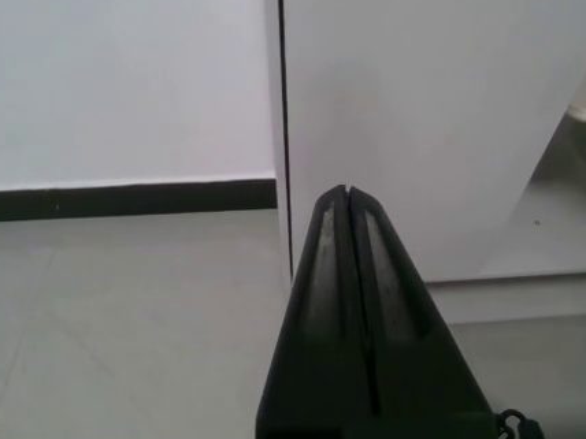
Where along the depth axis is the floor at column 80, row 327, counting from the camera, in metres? 0.55 m from the camera.
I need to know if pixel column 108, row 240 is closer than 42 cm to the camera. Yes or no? No
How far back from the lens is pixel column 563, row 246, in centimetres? Around 48 cm.
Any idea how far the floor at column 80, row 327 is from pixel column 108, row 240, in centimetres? Looks like 13 cm.
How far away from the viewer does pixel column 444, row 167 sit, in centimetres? It's about 34 cm away.
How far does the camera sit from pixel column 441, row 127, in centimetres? I'd say 31 cm.
